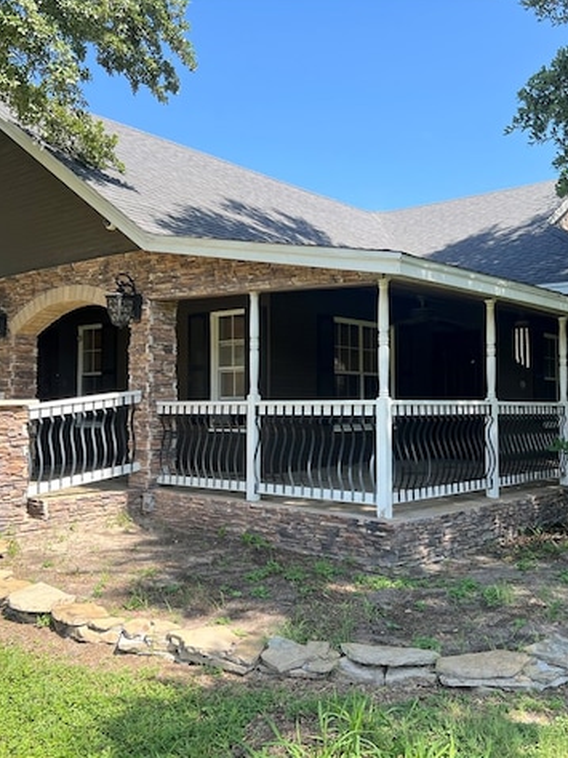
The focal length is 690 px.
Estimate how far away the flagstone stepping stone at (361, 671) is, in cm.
415.2
